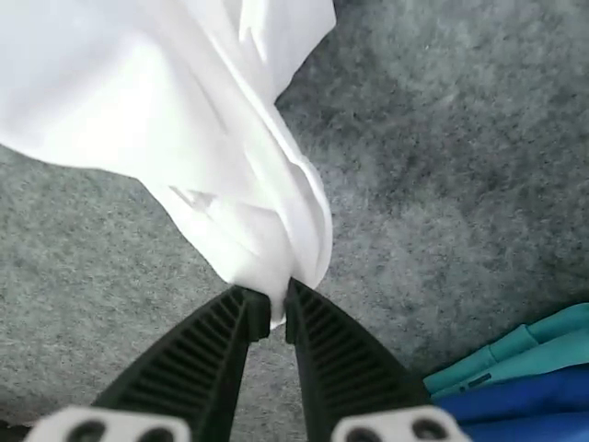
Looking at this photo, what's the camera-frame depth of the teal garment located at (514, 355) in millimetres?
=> 191 millimetres
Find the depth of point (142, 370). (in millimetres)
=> 88 millimetres
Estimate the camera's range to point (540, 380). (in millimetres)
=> 176 millimetres
